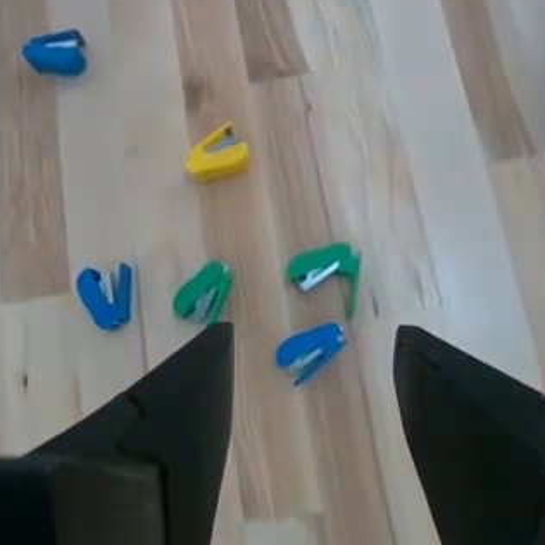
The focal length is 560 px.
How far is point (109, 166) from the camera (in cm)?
36.2
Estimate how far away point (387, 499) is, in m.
0.300
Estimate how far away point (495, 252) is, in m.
0.323
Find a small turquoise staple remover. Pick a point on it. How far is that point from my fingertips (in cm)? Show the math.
Where the fingertips would meet: pixel (318, 346), depth ≈ 10.9 cm
Small turquoise staple remover: pixel (309, 349), depth ≈ 30.6 cm
Forward = object depth − fingertip depth = 30.6 − 10.9 = 19.7 cm
Right of the fingertips ≈ 1.4 cm
Down from the fingertips ≈ 3.5 cm
Distance = √(forward² + right² + down²) = √(19.7² + 1.4² + 3.5²) = 20.1 cm
